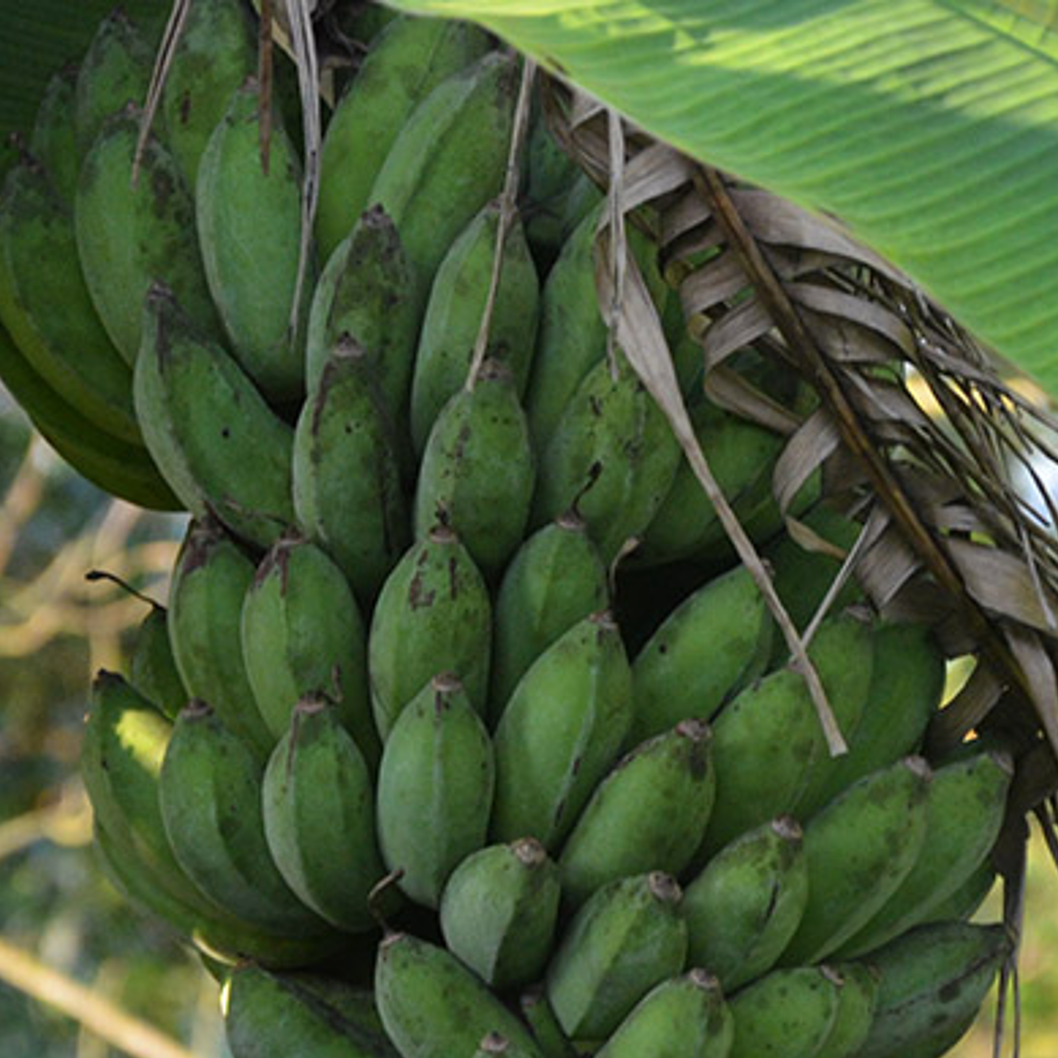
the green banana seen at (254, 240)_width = 4 centimeters
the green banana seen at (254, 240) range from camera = 120 centimeters
